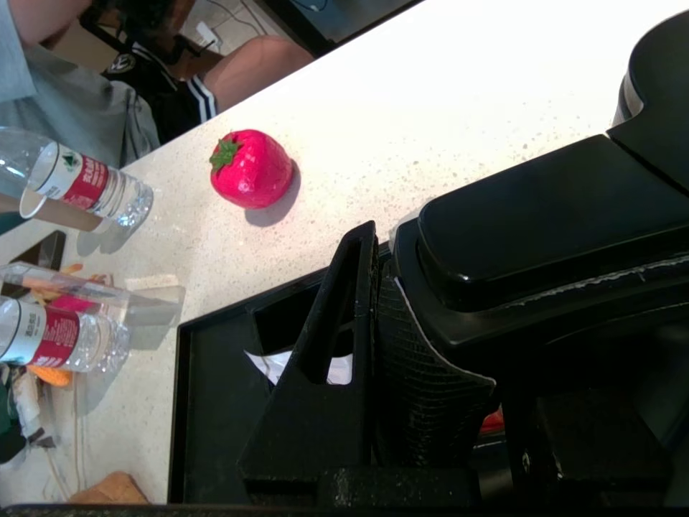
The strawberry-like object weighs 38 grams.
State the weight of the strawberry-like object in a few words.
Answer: 38 grams
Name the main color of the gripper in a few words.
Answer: Mostly black
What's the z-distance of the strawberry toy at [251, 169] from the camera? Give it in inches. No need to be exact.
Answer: about 17 inches
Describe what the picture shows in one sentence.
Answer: A black gripper extends over a pale speckled countertop with a dark tray, a pink strawberry-like object and clear plastic bottles, while a person sits nearby.
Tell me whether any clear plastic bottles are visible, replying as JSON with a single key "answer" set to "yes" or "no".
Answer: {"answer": "yes"}
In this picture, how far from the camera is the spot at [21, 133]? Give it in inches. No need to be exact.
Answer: about 22 inches
